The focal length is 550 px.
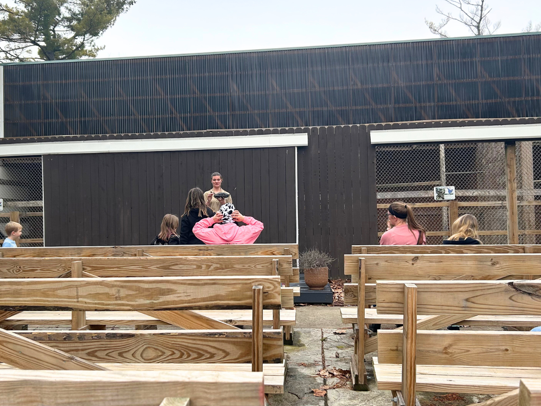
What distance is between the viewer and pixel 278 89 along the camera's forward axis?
1353 centimetres

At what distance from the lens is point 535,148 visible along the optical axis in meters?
10.9

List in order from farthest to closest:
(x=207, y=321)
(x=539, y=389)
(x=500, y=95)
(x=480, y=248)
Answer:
1. (x=500, y=95)
2. (x=480, y=248)
3. (x=207, y=321)
4. (x=539, y=389)

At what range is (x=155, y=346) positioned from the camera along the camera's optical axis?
95.5 inches

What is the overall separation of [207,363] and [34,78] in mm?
13890

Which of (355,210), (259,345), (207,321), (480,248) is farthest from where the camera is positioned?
(355,210)

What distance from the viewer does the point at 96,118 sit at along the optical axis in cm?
1395

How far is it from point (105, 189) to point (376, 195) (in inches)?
208

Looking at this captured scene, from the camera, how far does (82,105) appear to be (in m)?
14.1

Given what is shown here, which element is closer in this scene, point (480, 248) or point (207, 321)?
point (207, 321)

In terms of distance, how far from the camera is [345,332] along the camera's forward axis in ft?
20.2

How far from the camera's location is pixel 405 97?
1331 cm

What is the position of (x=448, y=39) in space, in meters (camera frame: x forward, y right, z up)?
(13.09, 4.10, 3.79)

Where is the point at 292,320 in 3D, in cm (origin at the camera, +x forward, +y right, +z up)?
(411, 16, -87)

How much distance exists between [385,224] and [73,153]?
635cm

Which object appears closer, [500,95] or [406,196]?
[406,196]

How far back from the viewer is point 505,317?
4.23m

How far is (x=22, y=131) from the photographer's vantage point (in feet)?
47.0

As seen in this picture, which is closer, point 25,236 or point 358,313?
point 358,313

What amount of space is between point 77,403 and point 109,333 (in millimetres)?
1569

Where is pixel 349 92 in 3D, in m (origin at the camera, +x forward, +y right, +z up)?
(13.46, 1.90, 2.66)

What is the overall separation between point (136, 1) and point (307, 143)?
16.5m

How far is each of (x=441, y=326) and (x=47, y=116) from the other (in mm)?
13220
